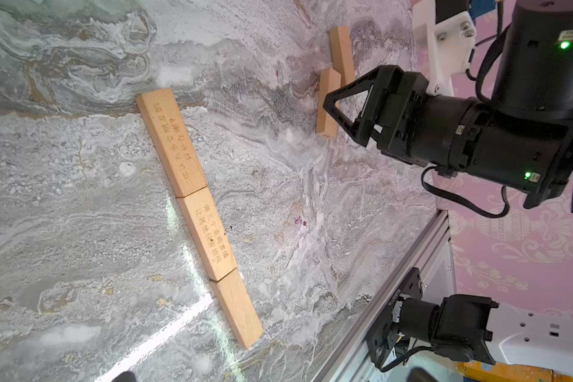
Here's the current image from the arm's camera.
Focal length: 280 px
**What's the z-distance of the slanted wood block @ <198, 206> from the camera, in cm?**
22.9 centimetres

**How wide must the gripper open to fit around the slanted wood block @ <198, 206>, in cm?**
2.8 centimetres

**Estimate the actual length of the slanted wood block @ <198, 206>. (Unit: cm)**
7.4 centimetres

